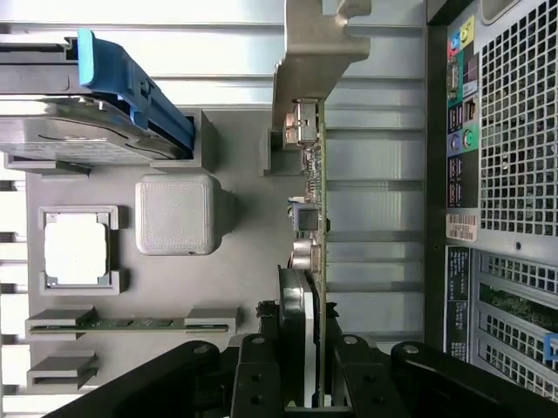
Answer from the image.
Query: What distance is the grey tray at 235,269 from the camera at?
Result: Looking through the camera, the grey tray at 235,269 is about 26.0 cm away.
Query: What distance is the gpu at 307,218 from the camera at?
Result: Looking through the camera, the gpu at 307,218 is about 14.4 cm away.
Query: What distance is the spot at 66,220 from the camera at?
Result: Looking through the camera, the spot at 66,220 is about 24.3 cm away.
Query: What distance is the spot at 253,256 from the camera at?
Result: Looking through the camera, the spot at 253,256 is about 26.0 cm away.
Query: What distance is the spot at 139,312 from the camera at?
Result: Looking through the camera, the spot at 139,312 is about 25.9 cm away.
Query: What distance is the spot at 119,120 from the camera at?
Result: Looking through the camera, the spot at 119,120 is about 13.0 cm away.
